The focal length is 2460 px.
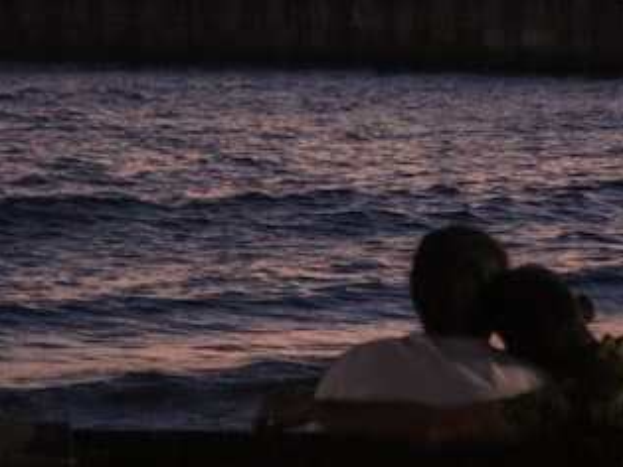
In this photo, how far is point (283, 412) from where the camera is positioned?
15.4ft

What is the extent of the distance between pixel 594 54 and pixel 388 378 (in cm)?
6680

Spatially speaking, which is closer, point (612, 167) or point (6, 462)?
point (6, 462)

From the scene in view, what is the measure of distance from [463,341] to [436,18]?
67.5 meters

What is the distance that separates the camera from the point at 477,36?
7137 cm

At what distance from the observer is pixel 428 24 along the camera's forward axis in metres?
71.6

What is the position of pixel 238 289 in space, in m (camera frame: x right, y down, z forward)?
(-0.67, 0.52, 22.75)

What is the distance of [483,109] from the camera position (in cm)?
5768

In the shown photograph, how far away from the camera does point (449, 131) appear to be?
50.7 meters

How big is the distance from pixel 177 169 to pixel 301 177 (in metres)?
2.11

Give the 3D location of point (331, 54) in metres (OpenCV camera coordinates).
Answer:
(0.58, -5.28, 72.40)

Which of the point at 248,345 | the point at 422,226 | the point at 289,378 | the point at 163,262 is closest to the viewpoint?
the point at 289,378

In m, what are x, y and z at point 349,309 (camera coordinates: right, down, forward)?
(0.32, 0.65, 21.19)

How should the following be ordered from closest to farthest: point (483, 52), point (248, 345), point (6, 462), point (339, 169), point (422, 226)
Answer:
1. point (6, 462)
2. point (248, 345)
3. point (422, 226)
4. point (339, 169)
5. point (483, 52)

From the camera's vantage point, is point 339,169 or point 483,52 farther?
point 483,52

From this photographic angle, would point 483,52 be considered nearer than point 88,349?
No

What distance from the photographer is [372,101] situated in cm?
6012

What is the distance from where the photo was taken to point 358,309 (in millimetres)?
21137

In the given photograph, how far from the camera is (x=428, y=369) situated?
4676mm

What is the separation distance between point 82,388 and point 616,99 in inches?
1861

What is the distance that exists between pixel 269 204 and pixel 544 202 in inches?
161

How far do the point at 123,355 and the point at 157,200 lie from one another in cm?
1439

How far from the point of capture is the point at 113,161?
4149 centimetres
